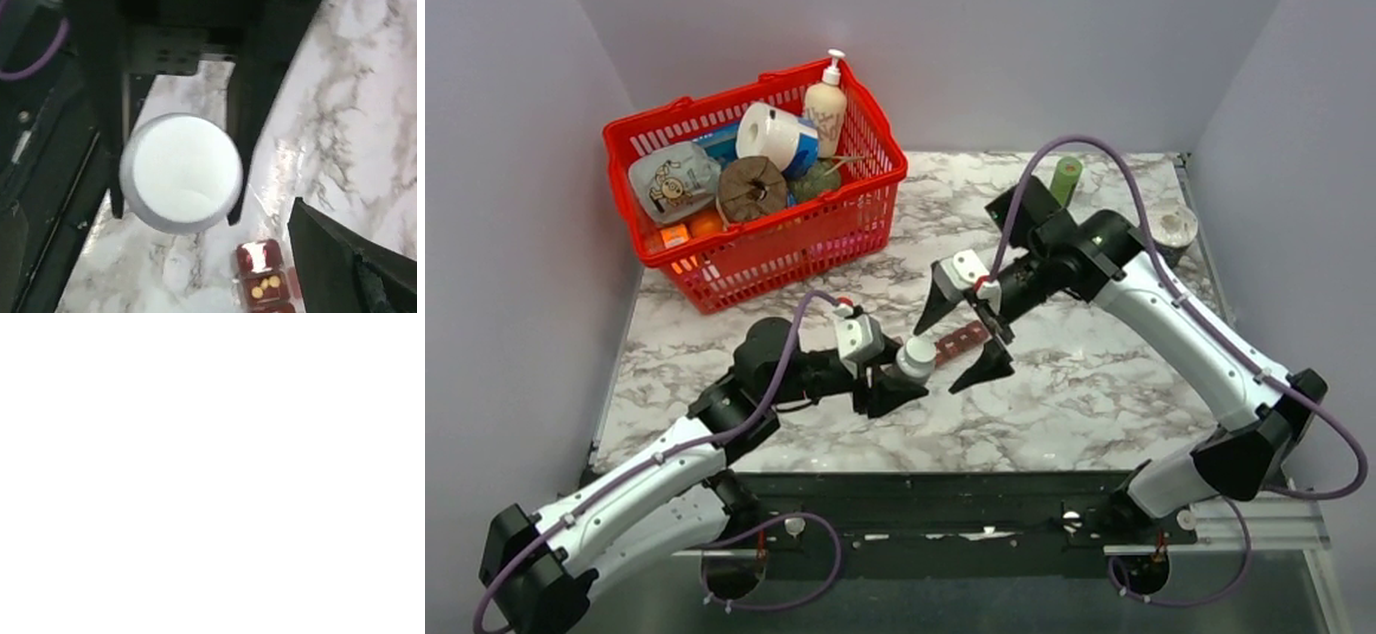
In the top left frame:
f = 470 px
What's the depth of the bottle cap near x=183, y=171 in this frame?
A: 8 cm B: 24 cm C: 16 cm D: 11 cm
C
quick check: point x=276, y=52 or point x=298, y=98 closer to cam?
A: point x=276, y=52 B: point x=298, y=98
A
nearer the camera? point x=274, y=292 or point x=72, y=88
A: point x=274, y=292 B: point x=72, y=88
A
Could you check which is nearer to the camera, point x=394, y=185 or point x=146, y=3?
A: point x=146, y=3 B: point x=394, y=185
A
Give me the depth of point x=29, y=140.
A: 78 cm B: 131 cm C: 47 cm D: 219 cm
C
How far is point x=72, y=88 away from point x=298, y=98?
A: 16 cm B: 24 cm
B
